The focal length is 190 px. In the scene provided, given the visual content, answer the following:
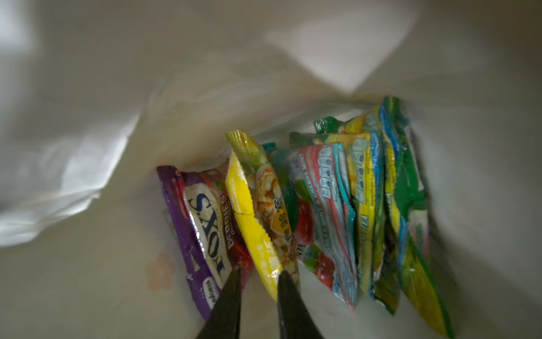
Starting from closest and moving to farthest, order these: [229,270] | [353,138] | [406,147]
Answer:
[406,147], [353,138], [229,270]

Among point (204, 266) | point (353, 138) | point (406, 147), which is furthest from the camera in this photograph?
point (204, 266)

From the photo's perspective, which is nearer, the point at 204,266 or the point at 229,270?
the point at 204,266

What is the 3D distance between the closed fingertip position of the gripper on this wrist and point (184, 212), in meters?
0.087

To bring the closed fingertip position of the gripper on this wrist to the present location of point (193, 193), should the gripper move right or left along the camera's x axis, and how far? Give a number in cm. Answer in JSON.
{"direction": "left", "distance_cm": 5.6}

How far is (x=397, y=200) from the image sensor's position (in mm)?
118

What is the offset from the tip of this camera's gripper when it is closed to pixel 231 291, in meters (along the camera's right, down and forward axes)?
(-0.010, -0.005, -0.018)

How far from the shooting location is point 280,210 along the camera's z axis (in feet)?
0.485

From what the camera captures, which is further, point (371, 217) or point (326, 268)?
point (326, 268)

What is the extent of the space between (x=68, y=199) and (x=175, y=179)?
0.245ft

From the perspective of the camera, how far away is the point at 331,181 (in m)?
0.151

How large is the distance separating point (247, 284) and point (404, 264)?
0.145 meters

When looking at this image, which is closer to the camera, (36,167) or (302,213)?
(36,167)

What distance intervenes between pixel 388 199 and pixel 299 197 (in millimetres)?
86

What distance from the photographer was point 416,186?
11.5 centimetres

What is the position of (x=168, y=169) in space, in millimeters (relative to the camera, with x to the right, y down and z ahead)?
(-73, 0, 153)

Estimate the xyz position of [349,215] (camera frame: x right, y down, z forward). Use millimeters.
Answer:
(69, 33, 145)

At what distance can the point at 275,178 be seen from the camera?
14.8cm

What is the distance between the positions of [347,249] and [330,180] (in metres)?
0.055

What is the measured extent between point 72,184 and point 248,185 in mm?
87

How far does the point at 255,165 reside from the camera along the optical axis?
140 mm

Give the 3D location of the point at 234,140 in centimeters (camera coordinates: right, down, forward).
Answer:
(-1.7, -1.9, 13.7)

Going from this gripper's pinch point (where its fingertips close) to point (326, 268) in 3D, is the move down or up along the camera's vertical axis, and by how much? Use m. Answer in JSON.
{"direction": "down", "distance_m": 0.039}

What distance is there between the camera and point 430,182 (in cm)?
12.0

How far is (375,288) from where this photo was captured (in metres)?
0.147

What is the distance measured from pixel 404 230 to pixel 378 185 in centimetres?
3.0

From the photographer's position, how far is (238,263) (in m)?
0.195
